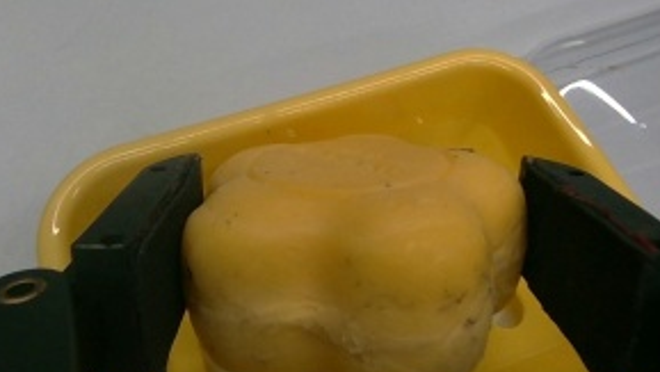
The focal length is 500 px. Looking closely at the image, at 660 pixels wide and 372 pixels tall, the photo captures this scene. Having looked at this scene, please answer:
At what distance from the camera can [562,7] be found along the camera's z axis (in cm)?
28.6

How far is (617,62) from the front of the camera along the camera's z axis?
27.2 cm

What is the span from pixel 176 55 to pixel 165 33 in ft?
0.060

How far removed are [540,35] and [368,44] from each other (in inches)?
3.80

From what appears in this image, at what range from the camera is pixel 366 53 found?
27.0 cm

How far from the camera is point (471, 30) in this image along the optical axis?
10.99 inches

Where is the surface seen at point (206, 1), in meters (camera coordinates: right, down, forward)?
(-0.073, -0.109, 0.283)

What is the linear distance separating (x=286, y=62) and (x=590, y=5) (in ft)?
0.589

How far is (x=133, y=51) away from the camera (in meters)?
0.265

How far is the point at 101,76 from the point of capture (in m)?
0.256

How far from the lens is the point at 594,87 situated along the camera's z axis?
26.6 cm

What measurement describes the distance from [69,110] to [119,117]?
2.6cm

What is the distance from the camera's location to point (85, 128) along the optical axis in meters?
0.242

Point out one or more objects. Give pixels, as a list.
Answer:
- shallow yellow container (467, 87)

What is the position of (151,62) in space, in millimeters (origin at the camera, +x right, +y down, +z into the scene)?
(-97, -67, 262)
